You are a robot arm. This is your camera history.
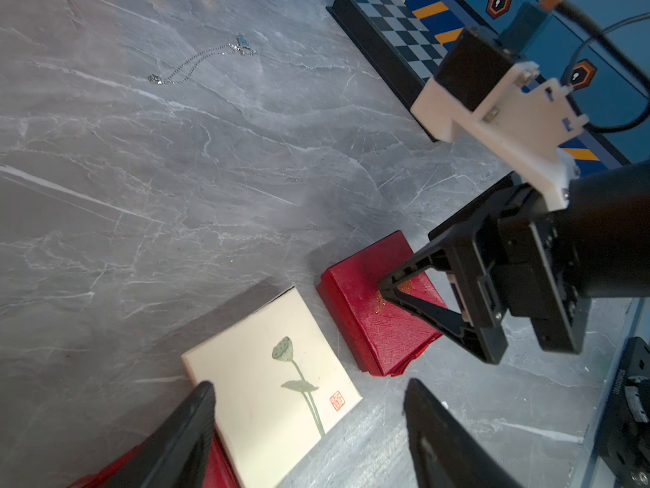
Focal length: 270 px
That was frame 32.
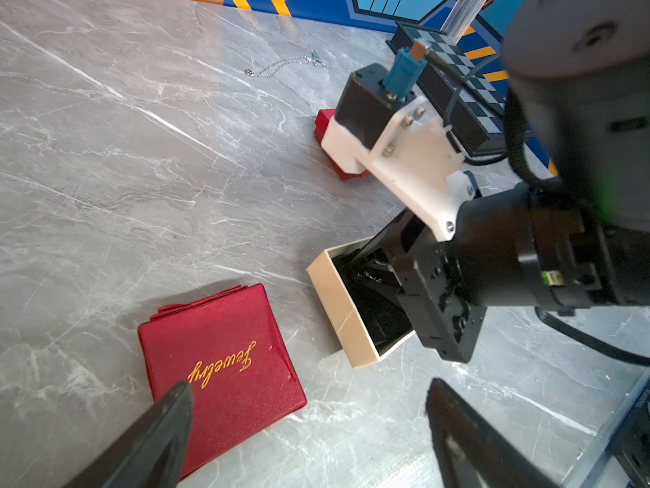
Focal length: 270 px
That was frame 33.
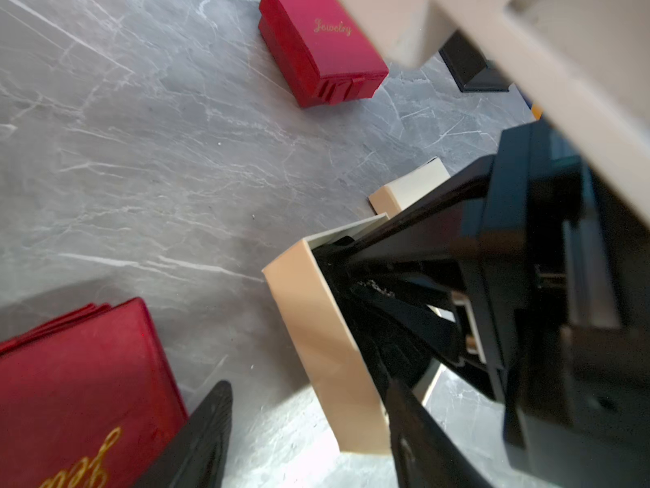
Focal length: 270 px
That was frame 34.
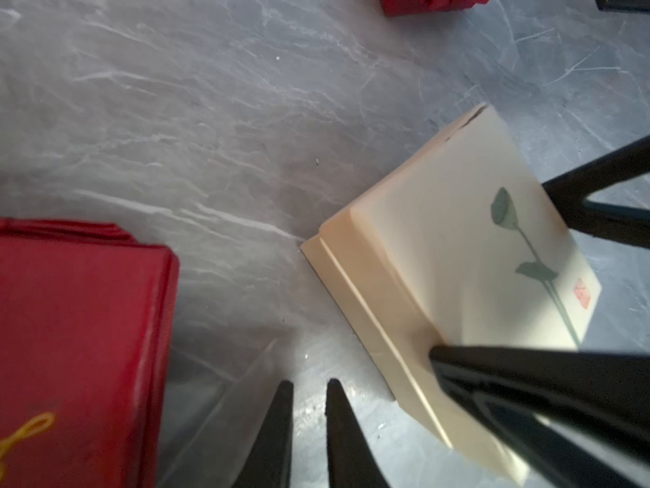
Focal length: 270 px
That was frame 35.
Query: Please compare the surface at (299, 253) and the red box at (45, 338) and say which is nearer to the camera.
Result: red box at (45, 338)
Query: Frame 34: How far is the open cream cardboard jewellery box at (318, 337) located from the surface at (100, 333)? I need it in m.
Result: 0.082
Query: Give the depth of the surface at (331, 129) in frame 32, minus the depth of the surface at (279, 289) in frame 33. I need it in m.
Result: 0.109
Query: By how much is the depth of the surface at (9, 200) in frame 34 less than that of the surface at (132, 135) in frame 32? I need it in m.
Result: 0.132
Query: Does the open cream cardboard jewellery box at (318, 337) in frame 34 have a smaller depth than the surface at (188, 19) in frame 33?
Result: yes
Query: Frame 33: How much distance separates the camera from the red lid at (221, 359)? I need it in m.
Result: 0.177
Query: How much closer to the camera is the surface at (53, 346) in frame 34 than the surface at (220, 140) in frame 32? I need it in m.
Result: 0.198
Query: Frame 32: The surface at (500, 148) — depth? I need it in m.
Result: 0.145
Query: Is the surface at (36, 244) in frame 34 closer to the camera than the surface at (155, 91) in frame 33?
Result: yes
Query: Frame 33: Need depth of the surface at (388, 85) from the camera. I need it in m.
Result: 0.154
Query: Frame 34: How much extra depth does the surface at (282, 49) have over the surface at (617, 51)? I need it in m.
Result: 0.169
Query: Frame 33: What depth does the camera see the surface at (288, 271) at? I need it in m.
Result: 0.262
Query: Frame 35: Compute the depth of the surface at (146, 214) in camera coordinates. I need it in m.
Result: 0.101
